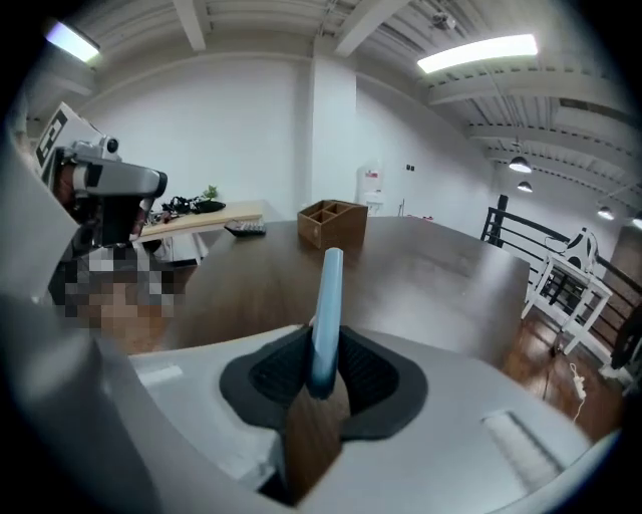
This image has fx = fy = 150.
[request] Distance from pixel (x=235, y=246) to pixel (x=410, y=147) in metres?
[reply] 3.024 meters
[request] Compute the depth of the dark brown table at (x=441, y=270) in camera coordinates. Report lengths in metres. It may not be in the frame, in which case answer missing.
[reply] 0.320 meters
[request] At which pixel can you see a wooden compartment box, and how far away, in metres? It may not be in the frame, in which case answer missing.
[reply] (x=331, y=221), 0.390 meters
